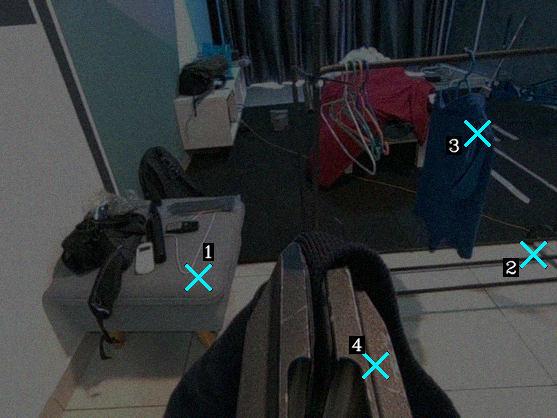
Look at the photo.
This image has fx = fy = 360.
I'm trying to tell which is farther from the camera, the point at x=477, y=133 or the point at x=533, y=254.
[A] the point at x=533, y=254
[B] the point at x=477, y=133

A

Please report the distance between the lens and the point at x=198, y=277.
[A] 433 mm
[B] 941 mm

B

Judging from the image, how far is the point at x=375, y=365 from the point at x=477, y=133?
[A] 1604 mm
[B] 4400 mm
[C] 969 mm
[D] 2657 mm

C

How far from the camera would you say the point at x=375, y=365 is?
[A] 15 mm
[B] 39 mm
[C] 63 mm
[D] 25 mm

C

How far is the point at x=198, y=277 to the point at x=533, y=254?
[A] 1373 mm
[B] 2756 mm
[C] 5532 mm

A

